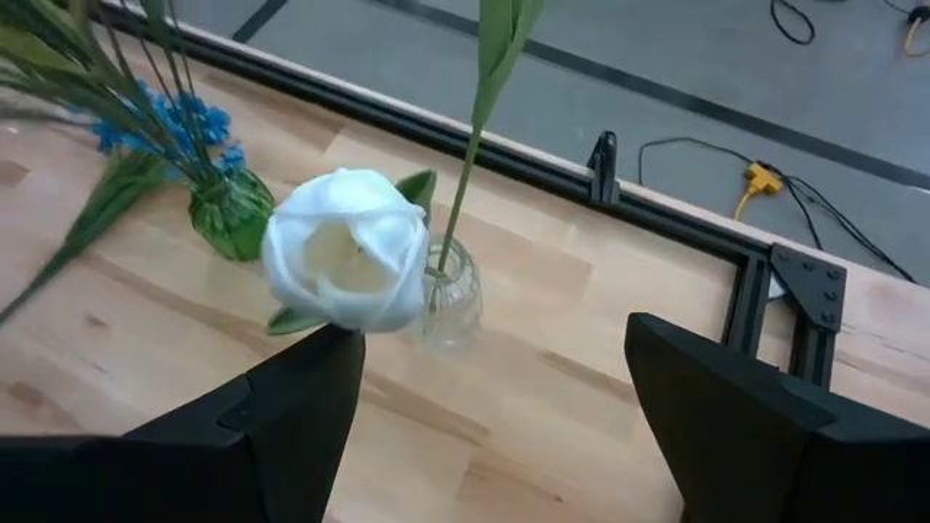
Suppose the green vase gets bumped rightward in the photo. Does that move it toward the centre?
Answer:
yes
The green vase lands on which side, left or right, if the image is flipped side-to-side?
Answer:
right
